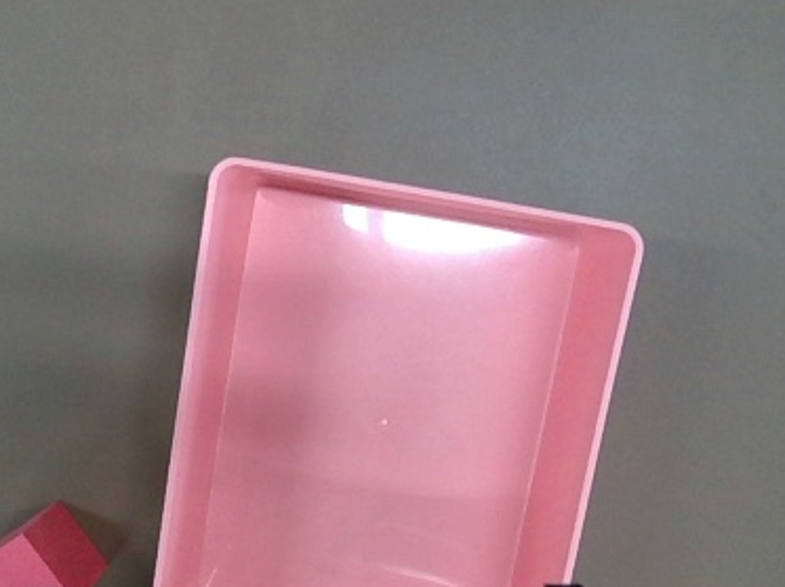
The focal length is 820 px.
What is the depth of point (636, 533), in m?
0.562
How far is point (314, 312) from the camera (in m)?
0.549
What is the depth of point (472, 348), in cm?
54.8
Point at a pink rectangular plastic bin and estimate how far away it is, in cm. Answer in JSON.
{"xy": [400, 362], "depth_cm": 55.1}
